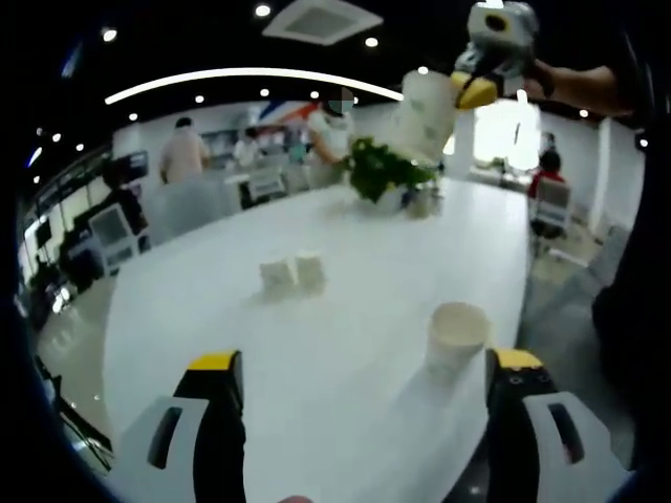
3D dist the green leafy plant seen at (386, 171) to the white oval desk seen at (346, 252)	35.6 cm
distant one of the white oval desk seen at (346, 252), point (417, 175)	point (417, 175)
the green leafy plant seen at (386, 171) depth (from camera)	75.3 cm
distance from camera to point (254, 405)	22.6 cm
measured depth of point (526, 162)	349.8 cm
